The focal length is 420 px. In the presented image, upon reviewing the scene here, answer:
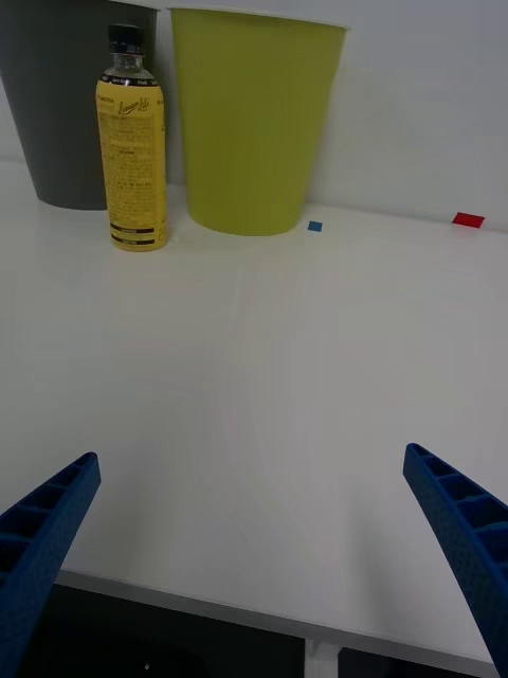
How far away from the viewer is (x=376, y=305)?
0.421 metres

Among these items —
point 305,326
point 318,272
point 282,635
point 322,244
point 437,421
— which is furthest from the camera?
point 322,244

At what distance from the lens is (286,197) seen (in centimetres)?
52.2

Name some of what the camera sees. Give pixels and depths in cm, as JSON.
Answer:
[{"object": "light green bin", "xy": [254, 117], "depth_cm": 44.4}, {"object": "yellow bottle", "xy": [131, 147], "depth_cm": 40.1}]

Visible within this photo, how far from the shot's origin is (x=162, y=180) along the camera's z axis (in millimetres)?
442

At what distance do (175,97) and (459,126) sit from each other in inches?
16.45

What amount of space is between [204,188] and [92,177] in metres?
0.149

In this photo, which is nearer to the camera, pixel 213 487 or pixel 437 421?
pixel 213 487

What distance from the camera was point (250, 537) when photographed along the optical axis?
0.211 m

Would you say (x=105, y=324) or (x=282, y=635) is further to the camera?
(x=105, y=324)

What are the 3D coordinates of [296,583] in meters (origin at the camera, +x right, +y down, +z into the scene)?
(0.021, 0.115, 0.195)

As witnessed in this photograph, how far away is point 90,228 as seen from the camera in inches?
20.01

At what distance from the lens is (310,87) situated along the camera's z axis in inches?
17.40

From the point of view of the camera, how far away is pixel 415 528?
22.4cm

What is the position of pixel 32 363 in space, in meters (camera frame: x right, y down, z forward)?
(-0.160, 0.017, 0.299)

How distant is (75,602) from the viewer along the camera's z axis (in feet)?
0.631

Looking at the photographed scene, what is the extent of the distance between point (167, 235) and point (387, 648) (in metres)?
0.458

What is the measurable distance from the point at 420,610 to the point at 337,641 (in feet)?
0.136
